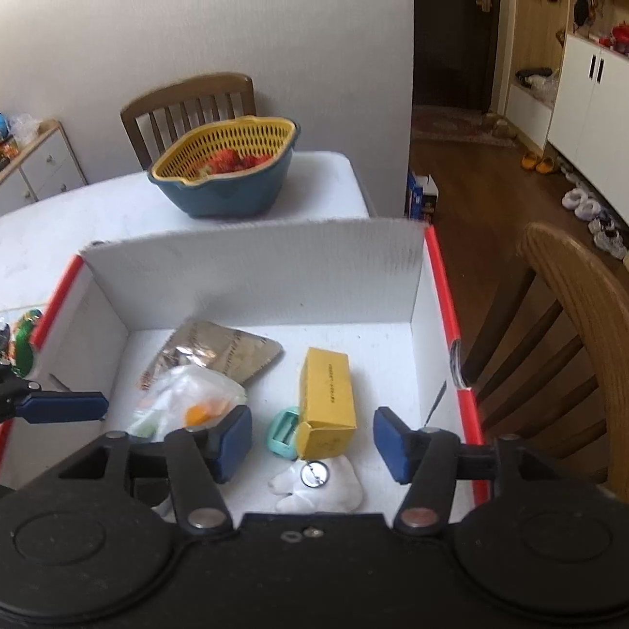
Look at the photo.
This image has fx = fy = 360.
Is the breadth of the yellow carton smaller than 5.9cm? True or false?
true

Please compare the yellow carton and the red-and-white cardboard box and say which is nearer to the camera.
The nearer one is the yellow carton.

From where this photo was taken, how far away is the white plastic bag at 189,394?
I'd say 20.1cm.

